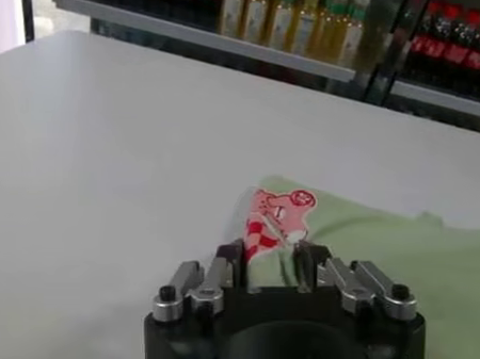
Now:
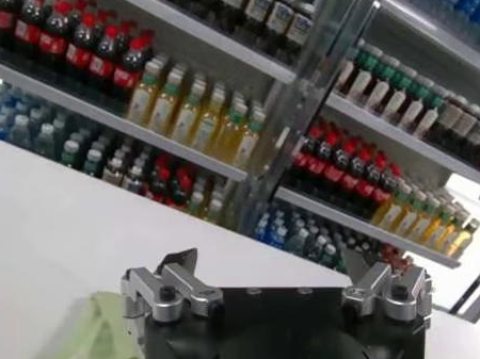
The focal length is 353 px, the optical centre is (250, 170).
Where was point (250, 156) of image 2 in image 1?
[356, 50]
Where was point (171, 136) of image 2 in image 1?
[268, 44]
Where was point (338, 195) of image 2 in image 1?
[462, 79]
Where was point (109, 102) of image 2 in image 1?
[199, 19]
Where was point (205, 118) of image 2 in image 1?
[302, 15]
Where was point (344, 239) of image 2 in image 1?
hidden
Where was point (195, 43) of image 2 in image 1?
out of view
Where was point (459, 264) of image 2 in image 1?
out of view
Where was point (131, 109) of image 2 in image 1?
[223, 21]
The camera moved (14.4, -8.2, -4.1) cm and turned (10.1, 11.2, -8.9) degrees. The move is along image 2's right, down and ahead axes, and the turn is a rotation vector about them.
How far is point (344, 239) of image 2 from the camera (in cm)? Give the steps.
Match in image 1: hidden, so can't triangulate
Depth by eye ≈ 151.4 cm
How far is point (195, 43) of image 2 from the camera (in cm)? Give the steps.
Match in image 1: out of view, so can't triangulate
Depth by eye ≈ 132.2 cm
